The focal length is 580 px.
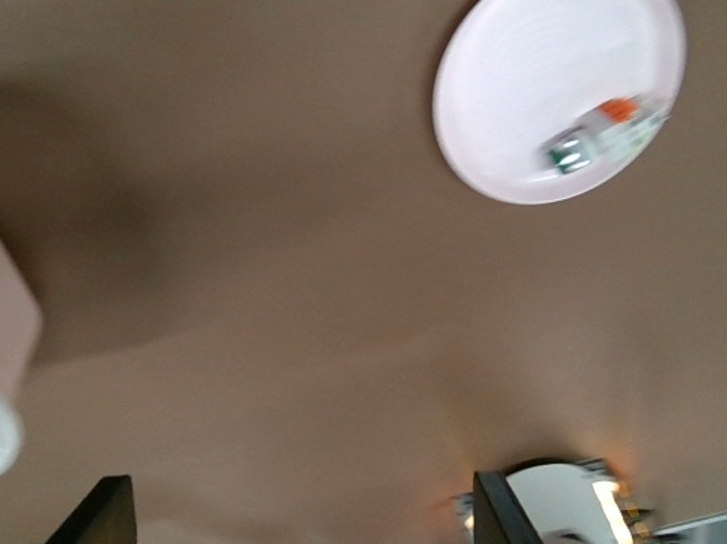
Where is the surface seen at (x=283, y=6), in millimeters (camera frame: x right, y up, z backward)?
(-55, 183, -394)

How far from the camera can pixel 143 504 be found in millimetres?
669

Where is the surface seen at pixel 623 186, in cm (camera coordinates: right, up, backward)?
(22.5, 7.4, -50.4)

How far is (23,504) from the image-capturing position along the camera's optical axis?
645 millimetres

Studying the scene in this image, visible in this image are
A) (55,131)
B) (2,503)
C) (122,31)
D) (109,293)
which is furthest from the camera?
(2,503)

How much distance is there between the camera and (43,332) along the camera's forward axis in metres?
0.517

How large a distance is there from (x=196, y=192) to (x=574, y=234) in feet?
1.092

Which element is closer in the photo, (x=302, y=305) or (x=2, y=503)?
(x=302, y=305)

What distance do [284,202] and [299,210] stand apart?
0.047 feet

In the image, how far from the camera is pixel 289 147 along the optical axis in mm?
450

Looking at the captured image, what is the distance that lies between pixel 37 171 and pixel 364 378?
13.94 inches

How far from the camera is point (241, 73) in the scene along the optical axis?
0.414 meters

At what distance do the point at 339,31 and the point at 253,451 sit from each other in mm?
449

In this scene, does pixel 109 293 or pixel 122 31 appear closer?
pixel 122 31

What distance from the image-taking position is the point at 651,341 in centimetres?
61.3

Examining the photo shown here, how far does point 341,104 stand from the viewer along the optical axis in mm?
436

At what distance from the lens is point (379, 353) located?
57.8 centimetres

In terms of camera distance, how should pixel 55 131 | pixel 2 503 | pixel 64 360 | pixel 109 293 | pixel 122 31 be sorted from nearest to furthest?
pixel 122 31, pixel 55 131, pixel 109 293, pixel 64 360, pixel 2 503

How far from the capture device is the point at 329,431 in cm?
63.4

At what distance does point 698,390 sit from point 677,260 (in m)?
0.199

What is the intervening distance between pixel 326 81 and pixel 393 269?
18.0cm

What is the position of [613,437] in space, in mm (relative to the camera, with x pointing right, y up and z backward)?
(299, -199, -698)

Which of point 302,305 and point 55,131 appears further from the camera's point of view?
point 302,305
